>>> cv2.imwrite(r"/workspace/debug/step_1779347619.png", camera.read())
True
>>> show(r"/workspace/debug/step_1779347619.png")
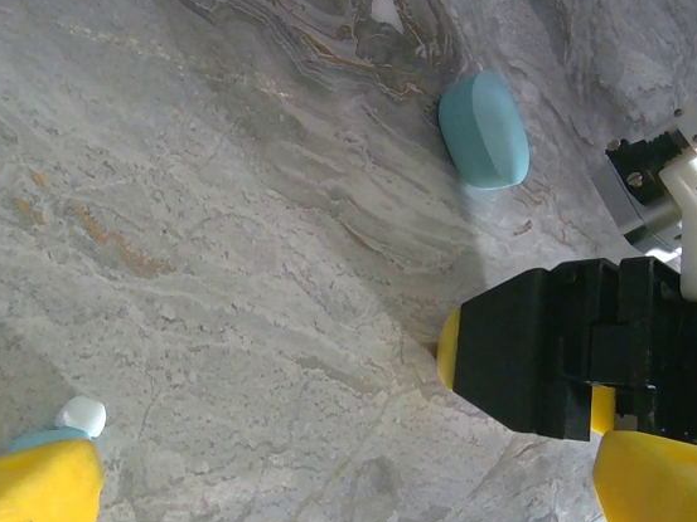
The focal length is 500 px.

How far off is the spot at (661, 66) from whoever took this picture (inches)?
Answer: About 20.3 inches.
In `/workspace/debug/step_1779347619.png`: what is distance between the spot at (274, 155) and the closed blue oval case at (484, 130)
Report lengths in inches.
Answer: About 4.3 inches.
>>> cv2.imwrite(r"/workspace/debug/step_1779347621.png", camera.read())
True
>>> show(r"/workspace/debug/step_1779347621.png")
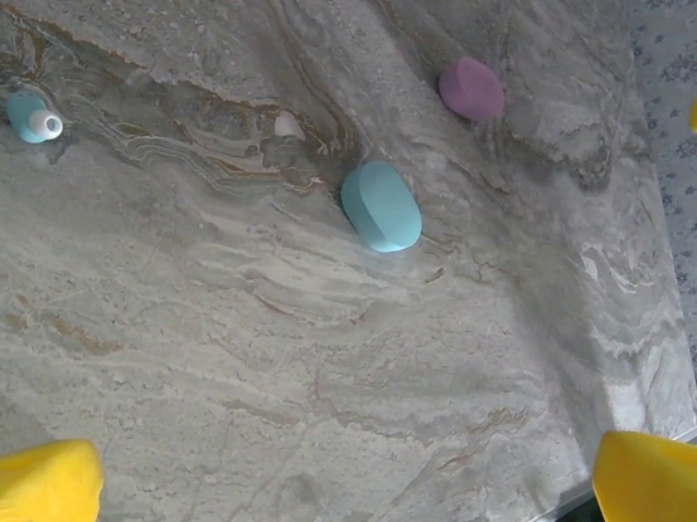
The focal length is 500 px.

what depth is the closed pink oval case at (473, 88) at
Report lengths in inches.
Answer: About 15.5 inches.
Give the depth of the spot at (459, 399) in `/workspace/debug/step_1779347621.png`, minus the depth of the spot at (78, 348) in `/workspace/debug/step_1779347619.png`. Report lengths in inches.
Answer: 8.7 inches.
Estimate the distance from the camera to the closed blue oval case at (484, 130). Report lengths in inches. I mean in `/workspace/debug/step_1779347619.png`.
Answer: About 9.4 inches.
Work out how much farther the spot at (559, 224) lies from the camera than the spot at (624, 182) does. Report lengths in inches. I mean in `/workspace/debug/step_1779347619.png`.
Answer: About 5.3 inches.
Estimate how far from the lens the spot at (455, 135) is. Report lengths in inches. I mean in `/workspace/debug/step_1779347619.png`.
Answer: About 9.8 inches.
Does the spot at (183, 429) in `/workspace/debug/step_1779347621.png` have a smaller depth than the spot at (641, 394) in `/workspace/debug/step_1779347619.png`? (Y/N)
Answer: N.
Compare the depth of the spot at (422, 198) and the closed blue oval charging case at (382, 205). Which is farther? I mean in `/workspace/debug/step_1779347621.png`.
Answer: The spot at (422, 198).
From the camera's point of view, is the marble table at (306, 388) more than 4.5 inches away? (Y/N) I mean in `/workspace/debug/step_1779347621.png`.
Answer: Y.
